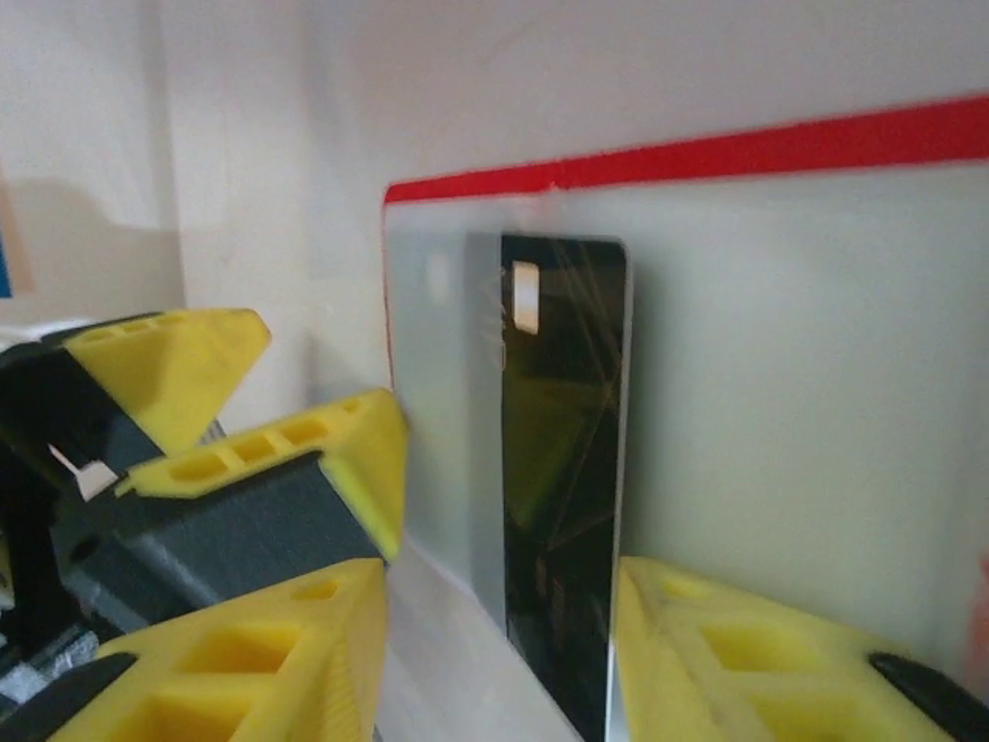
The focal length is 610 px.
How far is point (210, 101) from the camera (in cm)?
35.1
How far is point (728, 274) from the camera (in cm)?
8.5
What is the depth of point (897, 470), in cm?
7.0
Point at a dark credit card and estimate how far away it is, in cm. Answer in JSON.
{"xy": [563, 464], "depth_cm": 11.5}
